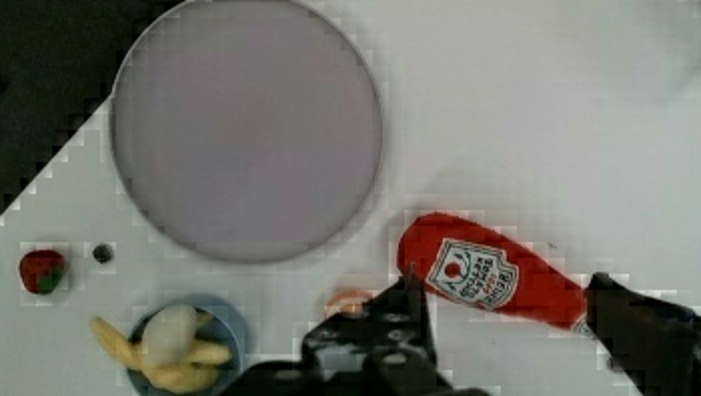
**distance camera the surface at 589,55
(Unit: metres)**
Roughly 0.578 metres from the viewpoint.

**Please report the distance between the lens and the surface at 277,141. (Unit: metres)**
Around 0.575 metres.

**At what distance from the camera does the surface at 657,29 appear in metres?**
It's roughly 0.578 metres from the lens.

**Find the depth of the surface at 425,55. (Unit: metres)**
It's roughly 0.578 metres from the lens.

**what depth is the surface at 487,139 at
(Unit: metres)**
I'd say 0.577 metres.

